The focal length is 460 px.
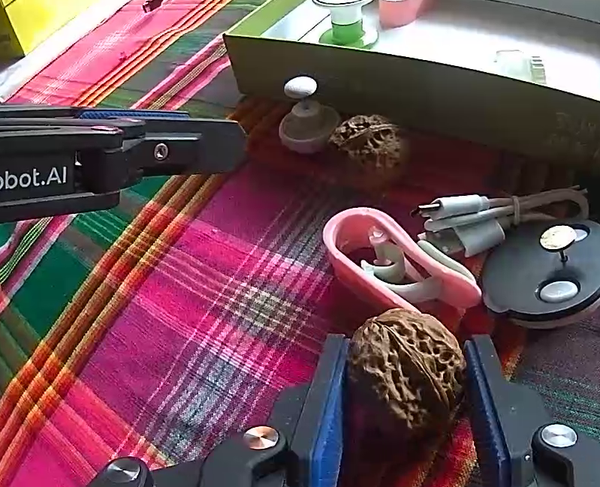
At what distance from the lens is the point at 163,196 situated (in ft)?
0.650

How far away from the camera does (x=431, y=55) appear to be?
21.9 cm

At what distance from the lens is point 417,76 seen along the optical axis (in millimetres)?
163

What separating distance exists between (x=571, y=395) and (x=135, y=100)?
0.267 metres

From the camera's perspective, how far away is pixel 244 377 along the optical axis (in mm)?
138

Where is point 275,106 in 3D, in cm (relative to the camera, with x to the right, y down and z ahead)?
(-1.4, -6.6, 21.8)

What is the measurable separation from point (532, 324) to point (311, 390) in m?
0.060

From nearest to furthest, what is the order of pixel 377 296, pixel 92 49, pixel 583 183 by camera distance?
pixel 377 296 → pixel 583 183 → pixel 92 49

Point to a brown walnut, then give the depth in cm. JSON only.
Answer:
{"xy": [406, 377], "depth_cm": 10.1}

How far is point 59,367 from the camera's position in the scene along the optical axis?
0.512 feet

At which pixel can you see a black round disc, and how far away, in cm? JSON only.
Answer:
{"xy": [549, 275], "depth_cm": 11.3}

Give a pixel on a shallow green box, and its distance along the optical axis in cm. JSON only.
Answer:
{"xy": [480, 104], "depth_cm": 15.7}

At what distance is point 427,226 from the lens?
14.5 cm

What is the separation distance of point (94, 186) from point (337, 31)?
17.8 cm

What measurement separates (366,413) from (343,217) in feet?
0.207

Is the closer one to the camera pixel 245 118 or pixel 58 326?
pixel 58 326

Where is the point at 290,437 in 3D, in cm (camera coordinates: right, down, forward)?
(-0.3, 3.5, 8.0)

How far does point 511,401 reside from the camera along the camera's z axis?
0.082 m

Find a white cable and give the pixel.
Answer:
(480,219)

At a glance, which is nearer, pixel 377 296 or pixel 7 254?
pixel 377 296

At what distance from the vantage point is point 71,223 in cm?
20.4
